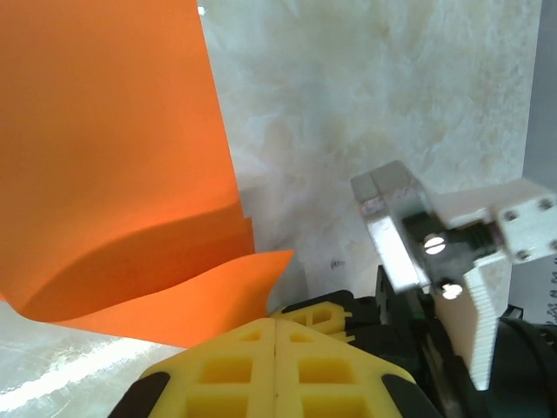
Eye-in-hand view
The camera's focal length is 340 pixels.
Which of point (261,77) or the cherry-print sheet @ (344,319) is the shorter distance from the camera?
I don't see the cherry-print sheet anywhere in the frame.

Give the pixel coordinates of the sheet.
(113,157)

